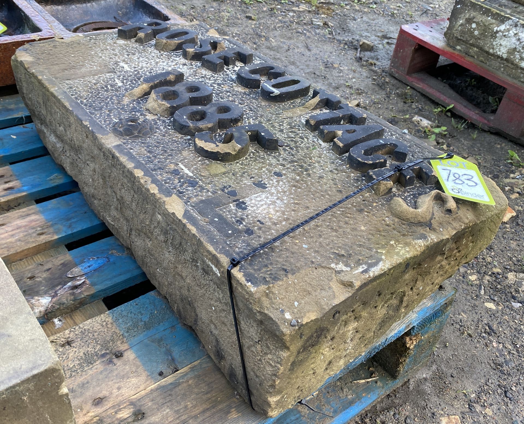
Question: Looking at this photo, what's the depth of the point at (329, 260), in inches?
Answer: 38.5

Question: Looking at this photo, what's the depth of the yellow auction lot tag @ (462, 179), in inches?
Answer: 43.9

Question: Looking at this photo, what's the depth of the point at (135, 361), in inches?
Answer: 41.8

